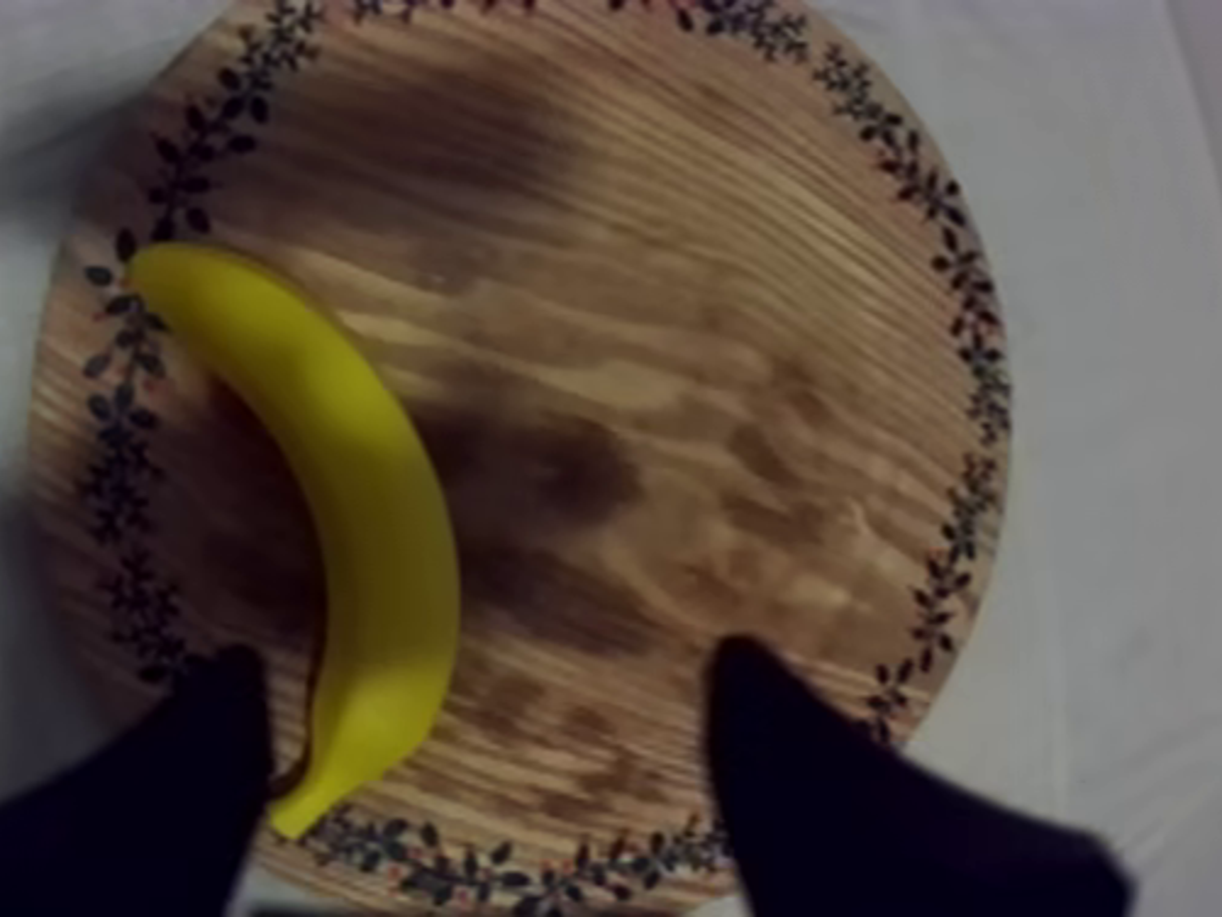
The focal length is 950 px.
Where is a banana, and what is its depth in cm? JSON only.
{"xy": [257, 335], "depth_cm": 20.4}
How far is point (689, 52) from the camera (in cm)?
25.8
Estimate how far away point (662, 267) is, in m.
0.263
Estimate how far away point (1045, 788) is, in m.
0.339
